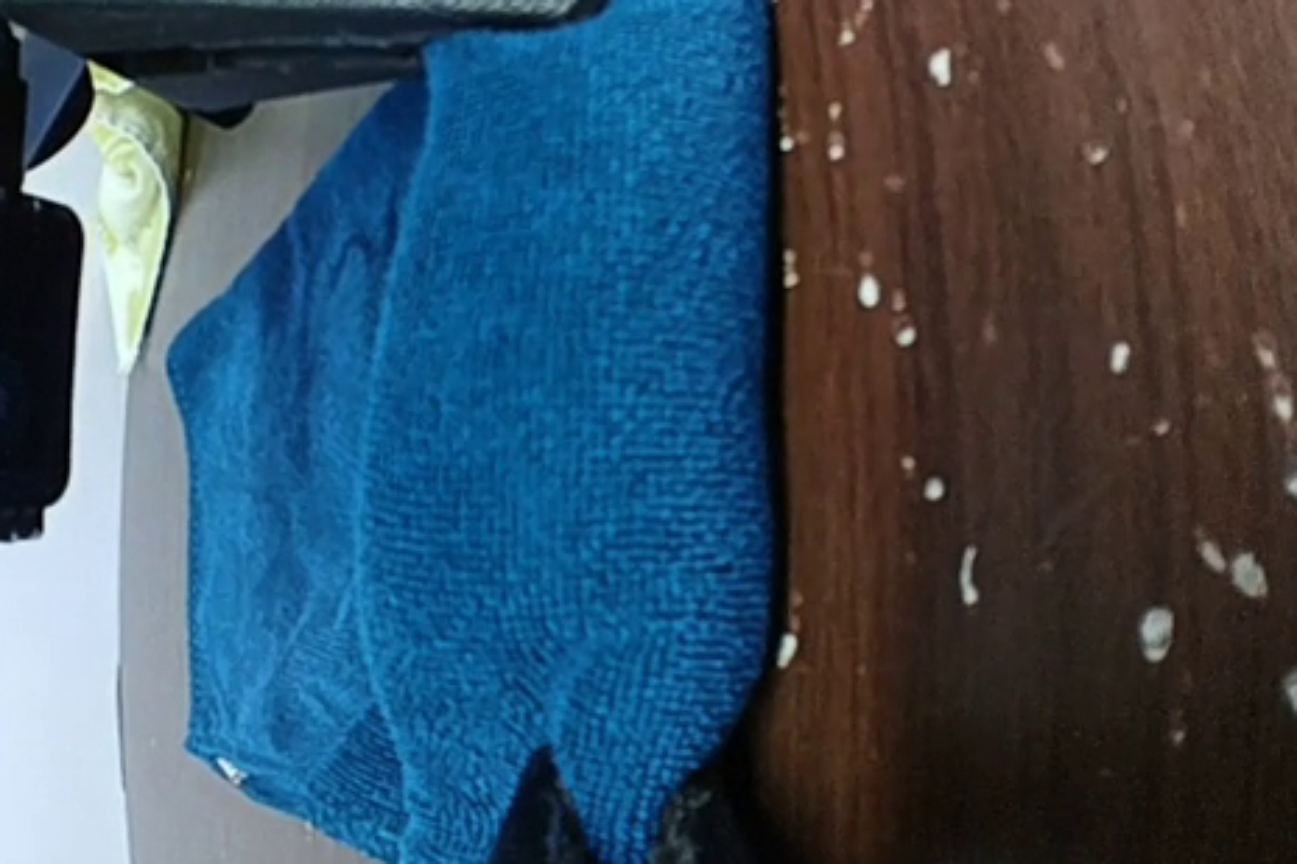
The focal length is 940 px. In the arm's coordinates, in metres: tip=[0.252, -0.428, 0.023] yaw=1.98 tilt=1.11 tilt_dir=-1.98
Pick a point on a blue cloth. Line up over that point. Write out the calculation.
Blue cloth: at (471, 401)
Where the gripper would land: (621, 793)
Offset right in the picture: about 0.002 m
Offset up in the picture: about 0.040 m
Picture right, in the arm's axes = (cos(yaw), sin(yaw)) = (cos(1.98), sin(1.98)) = (-0.398, 0.917)
Picture up, in the arm's axes = (-sin(yaw), cos(yaw)) = (-0.917, -0.398)
Move = offset right * picture right + offset up * picture up = 0.002 * (-0.398, 0.917) + 0.040 * (-0.917, -0.398) = (-0.037, -0.014) m
Goal = tip + move = (0.252, -0.428) + (-0.037, -0.014) = (0.215, -0.442) m
Length of the move = sqrt((-0.037)^2 + (-0.014)^2) = 0.040 m
Lined up before the move (within 0.02 m)? 0.040 >= 0.02, so no
